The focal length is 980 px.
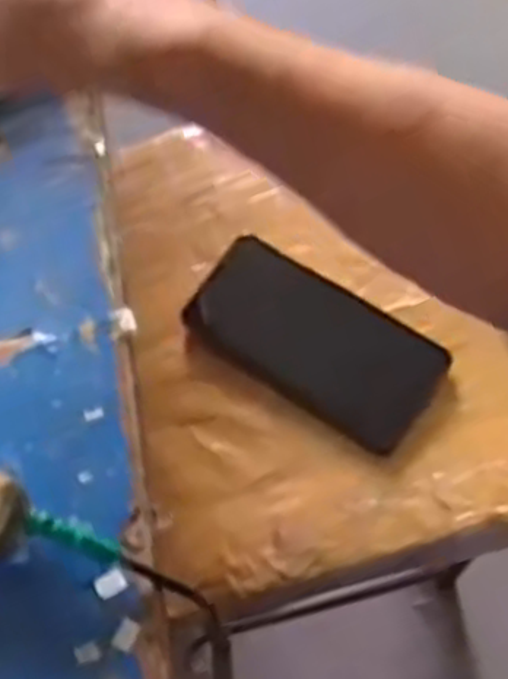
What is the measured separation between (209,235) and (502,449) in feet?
0.823

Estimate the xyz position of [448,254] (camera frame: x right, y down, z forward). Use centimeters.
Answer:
(7.0, -2.9, 36.7)

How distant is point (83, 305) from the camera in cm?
44.6

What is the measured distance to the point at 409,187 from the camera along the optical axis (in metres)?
0.355

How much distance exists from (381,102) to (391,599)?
0.810 m

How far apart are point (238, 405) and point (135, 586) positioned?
0.883ft

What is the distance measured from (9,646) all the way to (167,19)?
0.242 metres

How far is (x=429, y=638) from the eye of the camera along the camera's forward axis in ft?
3.430

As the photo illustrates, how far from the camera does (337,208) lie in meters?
0.373

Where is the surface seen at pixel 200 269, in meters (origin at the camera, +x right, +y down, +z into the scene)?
(-0.038, -0.046, 0.691)

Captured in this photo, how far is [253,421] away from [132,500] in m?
0.246

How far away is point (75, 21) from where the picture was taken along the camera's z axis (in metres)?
0.336

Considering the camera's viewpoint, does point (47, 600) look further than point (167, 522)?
No

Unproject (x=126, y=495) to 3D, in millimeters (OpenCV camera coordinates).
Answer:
(-54, 67, 409)

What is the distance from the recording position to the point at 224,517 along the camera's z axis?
62.7cm

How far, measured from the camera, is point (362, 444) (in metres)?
0.637

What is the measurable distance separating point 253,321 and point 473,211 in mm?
331

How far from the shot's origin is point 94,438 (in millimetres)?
418

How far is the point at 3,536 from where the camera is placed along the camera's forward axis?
14.65 inches
